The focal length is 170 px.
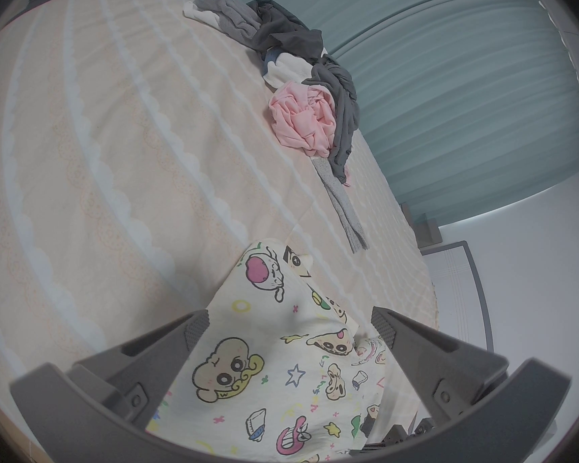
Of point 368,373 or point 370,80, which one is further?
point 370,80

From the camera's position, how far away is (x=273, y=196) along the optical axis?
0.232m

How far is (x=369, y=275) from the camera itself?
39.8 centimetres

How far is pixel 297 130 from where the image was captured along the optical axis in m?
0.281

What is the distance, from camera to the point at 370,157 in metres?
0.885

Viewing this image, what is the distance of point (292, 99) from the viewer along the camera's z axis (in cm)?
26.3

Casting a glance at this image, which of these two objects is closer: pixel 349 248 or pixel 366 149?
pixel 349 248

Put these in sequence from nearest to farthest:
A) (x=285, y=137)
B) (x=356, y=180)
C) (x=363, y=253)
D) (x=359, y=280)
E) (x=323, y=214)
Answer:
(x=285, y=137), (x=323, y=214), (x=359, y=280), (x=363, y=253), (x=356, y=180)

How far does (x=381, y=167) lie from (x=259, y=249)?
1489mm

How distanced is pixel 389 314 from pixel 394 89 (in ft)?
4.828

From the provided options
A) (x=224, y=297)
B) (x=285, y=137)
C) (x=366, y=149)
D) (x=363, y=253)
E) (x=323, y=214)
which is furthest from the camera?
(x=366, y=149)

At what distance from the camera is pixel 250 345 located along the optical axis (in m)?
0.109

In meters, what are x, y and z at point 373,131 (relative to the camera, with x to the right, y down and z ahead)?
(0.644, -0.762, 1.146)

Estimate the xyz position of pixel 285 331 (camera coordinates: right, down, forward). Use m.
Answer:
(-0.004, 0.082, 0.133)

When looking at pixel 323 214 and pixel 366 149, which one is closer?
pixel 323 214

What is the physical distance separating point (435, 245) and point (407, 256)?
0.830 m

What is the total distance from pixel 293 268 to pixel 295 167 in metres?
0.181

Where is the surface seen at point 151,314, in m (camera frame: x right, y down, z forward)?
(-0.102, 0.062, 0.102)

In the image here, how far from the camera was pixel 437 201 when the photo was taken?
1.311m

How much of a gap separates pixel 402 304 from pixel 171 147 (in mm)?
790

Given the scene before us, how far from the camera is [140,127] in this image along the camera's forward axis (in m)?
0.120

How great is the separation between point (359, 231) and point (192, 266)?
34.9cm

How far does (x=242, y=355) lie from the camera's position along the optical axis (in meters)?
0.102
